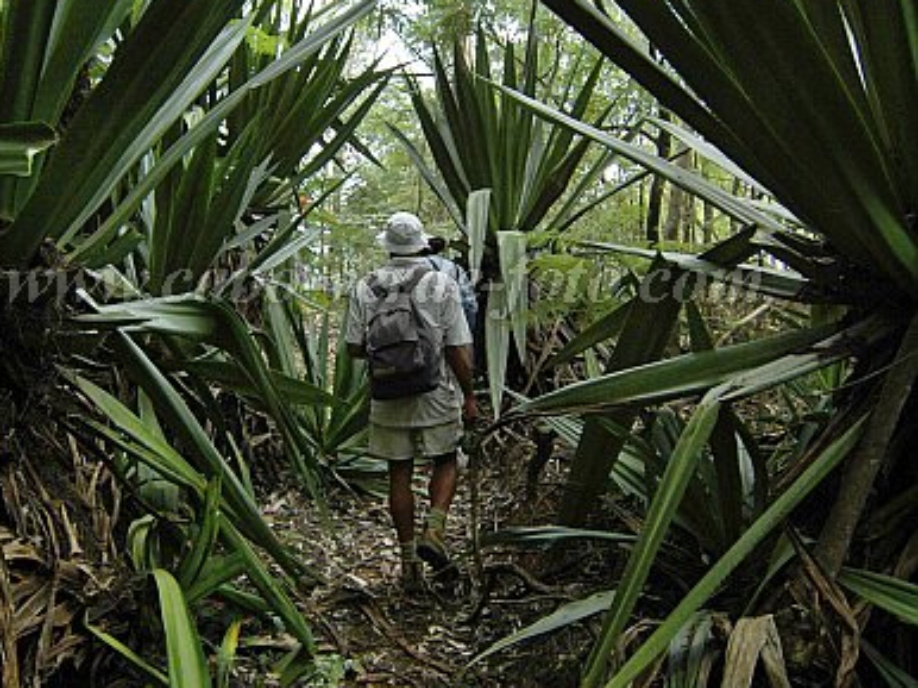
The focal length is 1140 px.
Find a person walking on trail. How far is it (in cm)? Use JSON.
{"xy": [412, 382], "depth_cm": 468.2}
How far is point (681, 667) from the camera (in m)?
2.581
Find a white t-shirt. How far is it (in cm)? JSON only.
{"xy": [443, 327], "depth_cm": 482.7}
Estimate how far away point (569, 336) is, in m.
5.589
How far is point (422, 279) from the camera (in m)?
4.839
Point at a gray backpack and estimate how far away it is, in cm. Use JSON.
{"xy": [400, 339], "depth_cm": 470.3}
